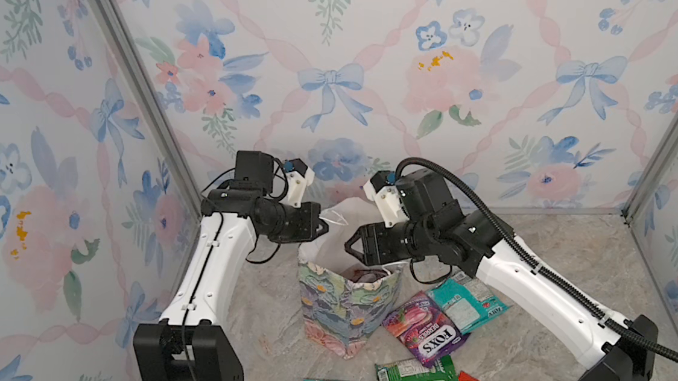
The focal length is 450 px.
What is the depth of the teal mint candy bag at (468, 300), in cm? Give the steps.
Edge pixels: (447, 280), (488, 321)
Physical size ≈ 13.3 cm
Apparent size = √((488 − 447)² + (321 − 280)²) = 58 px
Distance from the camera = focal length × physical size / apparent size = 450 × 13.3 / 58 = 103.2 cm
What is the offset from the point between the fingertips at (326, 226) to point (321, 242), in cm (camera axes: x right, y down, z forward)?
-0.8, 3.0, -1.4
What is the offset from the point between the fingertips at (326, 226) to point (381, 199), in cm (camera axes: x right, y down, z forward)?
11.0, -3.5, -14.9
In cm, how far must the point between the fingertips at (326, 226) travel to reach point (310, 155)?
33.1
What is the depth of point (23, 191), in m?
0.650
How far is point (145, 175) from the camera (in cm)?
101.7
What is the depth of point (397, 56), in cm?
94.9
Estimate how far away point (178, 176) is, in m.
1.130
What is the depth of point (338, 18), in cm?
89.2
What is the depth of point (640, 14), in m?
0.875
